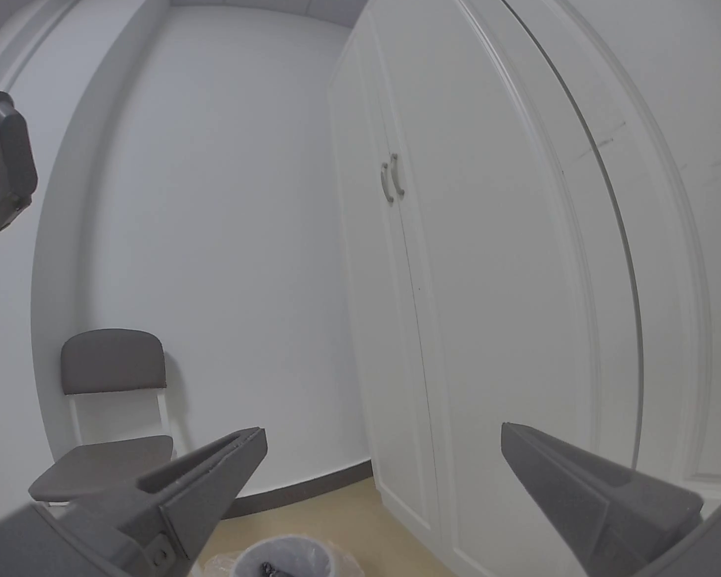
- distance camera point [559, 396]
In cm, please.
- about 25.1 centimetres
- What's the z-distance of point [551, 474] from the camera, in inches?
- about 2.0 inches
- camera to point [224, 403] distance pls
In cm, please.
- about 85.7 centimetres
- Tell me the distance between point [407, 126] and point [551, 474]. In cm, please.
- about 62.0 centimetres
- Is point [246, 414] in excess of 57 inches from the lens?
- nope
